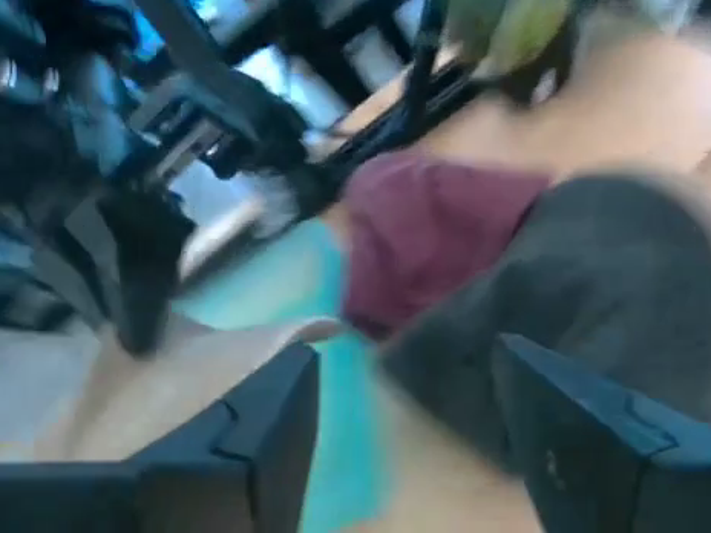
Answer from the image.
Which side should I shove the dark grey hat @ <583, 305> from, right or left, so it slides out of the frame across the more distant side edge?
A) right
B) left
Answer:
A) right
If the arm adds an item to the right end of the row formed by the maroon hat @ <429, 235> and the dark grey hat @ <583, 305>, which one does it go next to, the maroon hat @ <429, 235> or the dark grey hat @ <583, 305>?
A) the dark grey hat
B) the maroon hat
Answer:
A) the dark grey hat
